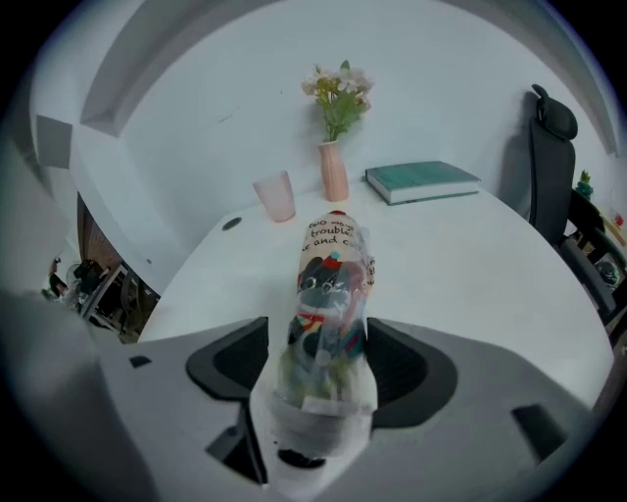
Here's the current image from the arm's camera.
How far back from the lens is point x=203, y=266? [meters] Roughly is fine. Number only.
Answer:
0.29
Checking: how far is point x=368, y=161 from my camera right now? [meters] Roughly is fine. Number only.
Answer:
0.38
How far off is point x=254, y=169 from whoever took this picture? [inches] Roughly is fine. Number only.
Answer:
16
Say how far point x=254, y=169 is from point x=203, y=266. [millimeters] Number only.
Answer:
321
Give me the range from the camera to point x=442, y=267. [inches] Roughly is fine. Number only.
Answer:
6
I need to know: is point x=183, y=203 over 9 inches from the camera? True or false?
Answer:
True
